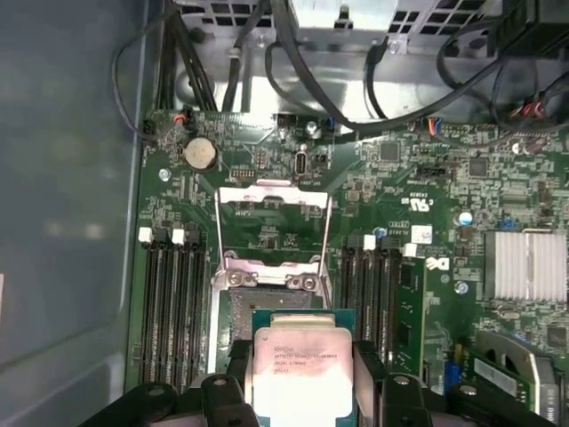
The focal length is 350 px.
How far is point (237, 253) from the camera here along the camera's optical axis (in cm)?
22.7

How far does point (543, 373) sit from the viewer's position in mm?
154

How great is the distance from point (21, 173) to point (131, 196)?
9.3 centimetres

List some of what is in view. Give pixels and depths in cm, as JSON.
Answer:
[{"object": "ribbed heatsink", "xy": [526, 265], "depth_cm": 21.1}, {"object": "cpu cover", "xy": [273, 195], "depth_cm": 22.7}]

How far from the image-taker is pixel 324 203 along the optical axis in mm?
227

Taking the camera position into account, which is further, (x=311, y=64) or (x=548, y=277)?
(x=311, y=64)

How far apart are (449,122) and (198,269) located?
7.46 inches

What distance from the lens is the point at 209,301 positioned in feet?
0.73

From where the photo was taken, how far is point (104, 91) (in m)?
0.19

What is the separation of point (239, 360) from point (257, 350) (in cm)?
2.2

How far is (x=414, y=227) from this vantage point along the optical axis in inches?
8.89

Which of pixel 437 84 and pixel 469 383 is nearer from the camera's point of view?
pixel 469 383

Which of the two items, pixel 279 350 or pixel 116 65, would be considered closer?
pixel 279 350

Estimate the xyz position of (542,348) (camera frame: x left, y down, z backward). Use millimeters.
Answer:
(-164, 82, -220)

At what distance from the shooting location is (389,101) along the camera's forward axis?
0.24 metres

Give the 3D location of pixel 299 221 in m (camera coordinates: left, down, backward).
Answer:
(-0.011, 0.003, -0.227)

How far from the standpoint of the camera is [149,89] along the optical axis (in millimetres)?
240

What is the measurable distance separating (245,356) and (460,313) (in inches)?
6.05
